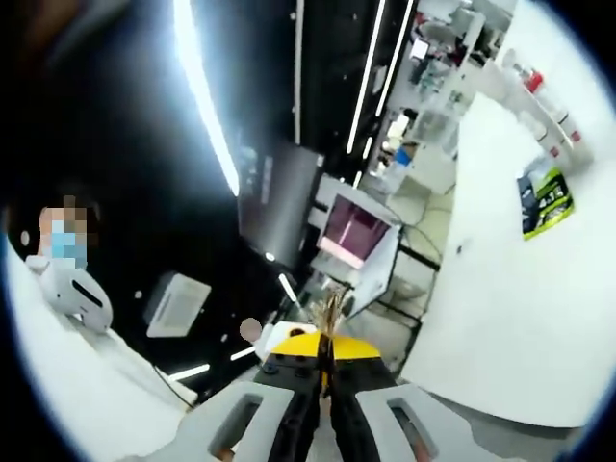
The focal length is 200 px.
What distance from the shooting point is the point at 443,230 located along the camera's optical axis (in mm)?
2267

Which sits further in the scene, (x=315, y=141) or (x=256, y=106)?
(x=315, y=141)

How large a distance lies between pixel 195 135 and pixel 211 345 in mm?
4026

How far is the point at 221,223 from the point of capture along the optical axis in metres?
2.71

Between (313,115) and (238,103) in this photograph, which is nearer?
(238,103)

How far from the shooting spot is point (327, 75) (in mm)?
2754

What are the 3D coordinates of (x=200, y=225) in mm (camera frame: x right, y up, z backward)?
(-1597, 199, -2367)

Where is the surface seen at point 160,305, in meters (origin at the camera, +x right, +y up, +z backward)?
(-1.867, -0.754, -1.733)

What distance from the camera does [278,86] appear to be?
86.88 inches

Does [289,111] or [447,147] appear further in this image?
[289,111]

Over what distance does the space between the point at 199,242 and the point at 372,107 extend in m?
5.20

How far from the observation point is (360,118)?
4538 mm

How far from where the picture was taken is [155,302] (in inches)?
68.49

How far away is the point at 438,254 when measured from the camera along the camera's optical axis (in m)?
2.09

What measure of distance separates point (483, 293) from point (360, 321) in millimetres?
1164

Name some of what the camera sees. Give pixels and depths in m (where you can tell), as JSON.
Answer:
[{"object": "white tabletop", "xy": [500, 308]}, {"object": "pinkish screen", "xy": [354, 229], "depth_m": 0.750}]

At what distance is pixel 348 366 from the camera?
0.236 feet

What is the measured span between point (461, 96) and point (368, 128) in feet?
12.76
